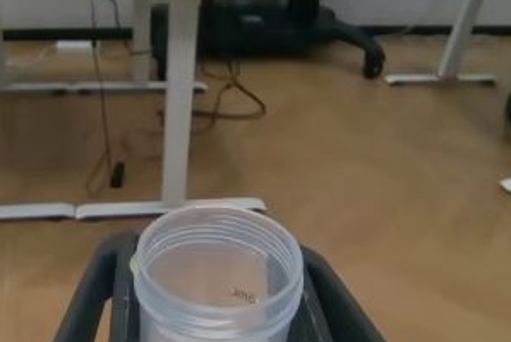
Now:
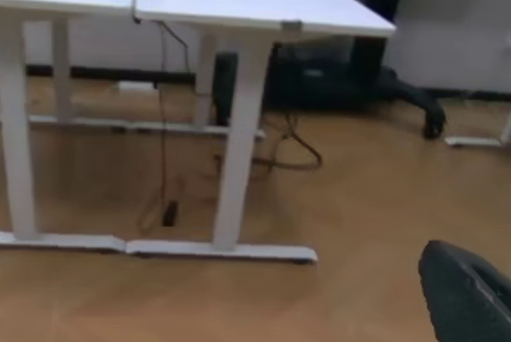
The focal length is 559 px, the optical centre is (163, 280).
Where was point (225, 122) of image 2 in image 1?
[164, 77]
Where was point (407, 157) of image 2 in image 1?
[348, 98]
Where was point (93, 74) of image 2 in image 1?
[28, 36]
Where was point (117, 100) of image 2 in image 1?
[56, 61]
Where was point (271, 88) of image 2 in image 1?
[204, 40]
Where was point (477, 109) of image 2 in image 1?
[416, 44]
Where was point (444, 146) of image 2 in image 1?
[385, 85]
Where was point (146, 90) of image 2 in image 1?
[84, 48]
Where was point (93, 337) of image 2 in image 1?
[49, 306]
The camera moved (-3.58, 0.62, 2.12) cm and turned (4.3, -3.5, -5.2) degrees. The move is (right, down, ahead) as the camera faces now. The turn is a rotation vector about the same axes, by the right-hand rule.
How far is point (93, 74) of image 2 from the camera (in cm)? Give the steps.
In image 1: (28, 36)
Lens distortion: small
With the camera's turn undone = (28, 36) rotated by (-4.3, 3.5, 5.2) degrees = (87, 78)
Parallax in x = 87 - 93 = -6 px, too small to triangulate
Estimated depth ≈ 306.5 cm
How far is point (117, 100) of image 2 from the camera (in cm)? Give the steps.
In image 1: (56, 61)
Lens distortion: small
With the camera's turn undone = (56, 61) rotated by (-4.3, 3.5, 5.2) degrees = (111, 103)
Parallax in x = 111 - 117 = -6 px, too small to triangulate
Estimated depth ≈ 276.6 cm
